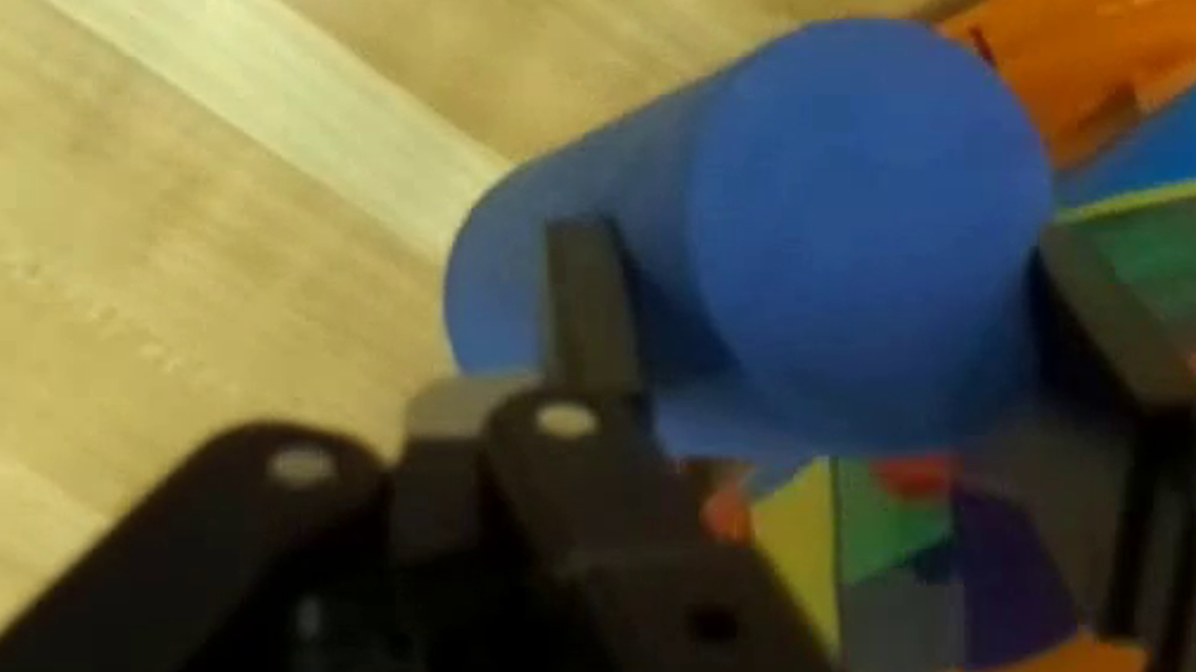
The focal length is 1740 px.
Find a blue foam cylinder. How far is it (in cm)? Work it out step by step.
Position in the image: (820, 190)
Endpoints: (738, 62), (761, 459)
Apparent size = sqrt((761 - 738)**2 + (459 - 62)**2) = 398 px
Real size ~ 3.6 cm
Depth = focal length * real size / apparent size = 1740 * 3.6 / 398 = 15.7 cm
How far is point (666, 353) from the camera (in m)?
0.157
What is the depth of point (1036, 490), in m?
0.161
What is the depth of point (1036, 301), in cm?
15.8
